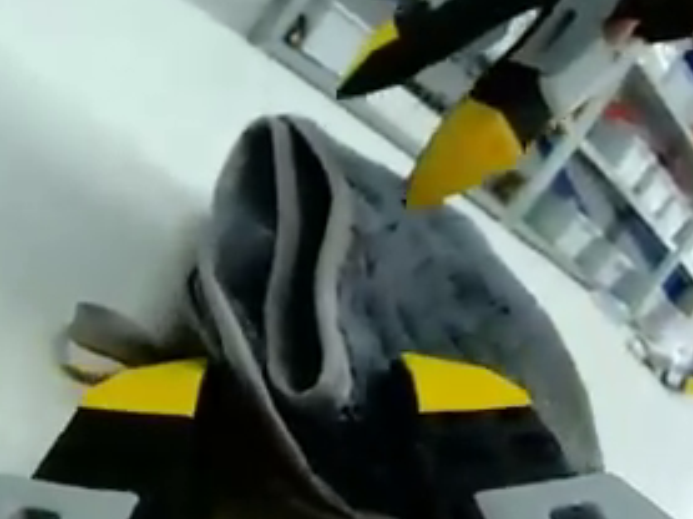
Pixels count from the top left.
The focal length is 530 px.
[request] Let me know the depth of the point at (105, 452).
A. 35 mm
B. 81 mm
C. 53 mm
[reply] B
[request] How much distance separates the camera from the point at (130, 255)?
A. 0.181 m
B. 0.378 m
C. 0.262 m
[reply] A
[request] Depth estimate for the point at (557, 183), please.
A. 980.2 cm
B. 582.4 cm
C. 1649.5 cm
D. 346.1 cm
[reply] D
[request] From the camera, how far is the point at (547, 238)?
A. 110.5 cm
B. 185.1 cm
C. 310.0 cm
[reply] C
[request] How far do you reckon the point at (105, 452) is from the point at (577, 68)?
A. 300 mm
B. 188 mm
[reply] B
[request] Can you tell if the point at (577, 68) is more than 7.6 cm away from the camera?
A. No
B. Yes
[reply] B
